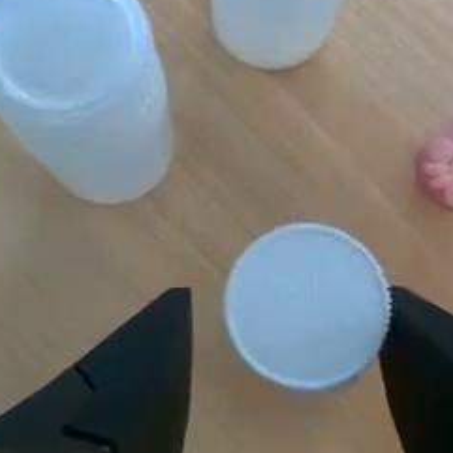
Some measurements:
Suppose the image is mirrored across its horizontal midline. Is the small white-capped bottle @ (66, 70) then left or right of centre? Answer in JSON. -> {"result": "left"}
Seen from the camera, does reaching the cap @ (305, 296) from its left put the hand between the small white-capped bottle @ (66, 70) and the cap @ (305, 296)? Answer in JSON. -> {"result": "yes"}
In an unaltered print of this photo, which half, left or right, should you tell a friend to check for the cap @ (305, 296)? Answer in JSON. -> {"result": "right"}
